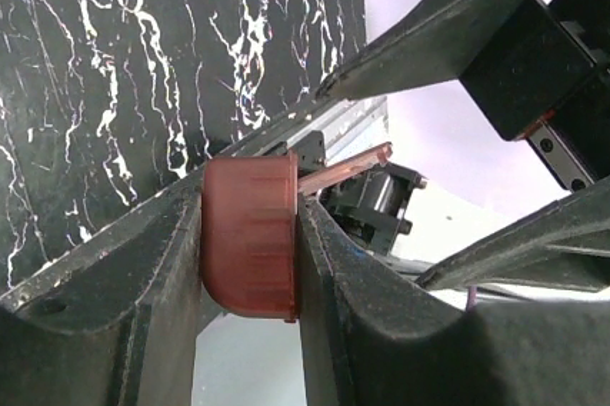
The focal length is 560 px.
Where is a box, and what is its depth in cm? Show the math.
Position in the image: (252, 242)
Edges: (248, 157), (248, 316)
Span in the image = 316 − 157 = 159 px
Actual span ≈ 3.6 cm
Distance = focal length × actual span ÷ span in the image = 560 × 3.6 ÷ 159 = 12.7 cm
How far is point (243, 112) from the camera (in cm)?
54.2
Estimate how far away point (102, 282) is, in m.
0.084
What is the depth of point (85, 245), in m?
0.402
